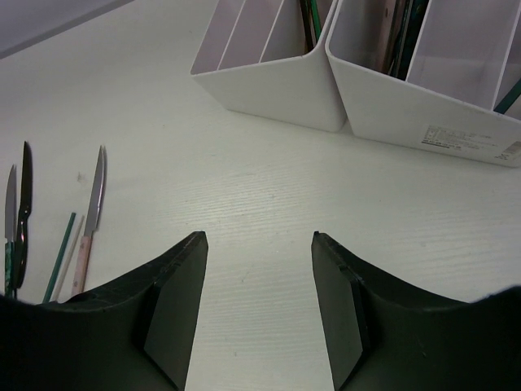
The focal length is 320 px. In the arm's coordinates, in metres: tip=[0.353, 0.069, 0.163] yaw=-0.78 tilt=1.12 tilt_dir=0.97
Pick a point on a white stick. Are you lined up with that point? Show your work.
White stick: at (78, 230)
Where the gripper would land, going straight down: (321, 254)
Offset right in the picture ≈ -0.308 m
Offset up in the picture ≈ 0.036 m
Picture right, in the arm's axes = (cos(yaw), sin(yaw)) = (cos(-0.78), sin(-0.78)) = (0.711, -0.703)
Picture up, in the arm's axes = (-sin(yaw), cos(yaw)) = (0.703, 0.711)
Move = offset right * picture right + offset up * picture up = -0.308 * (0.711, -0.703) + 0.036 * (0.703, 0.711) = (-0.194, 0.242) m
Goal = tip + move = (0.353, 0.069) + (-0.194, 0.242) = (0.159, 0.311) m
Distance to move = sqrt((-0.194)^2 + 0.242^2) = 0.310 m
Lined up (within 0.02 m)? 0.310 >= 0.02, so no
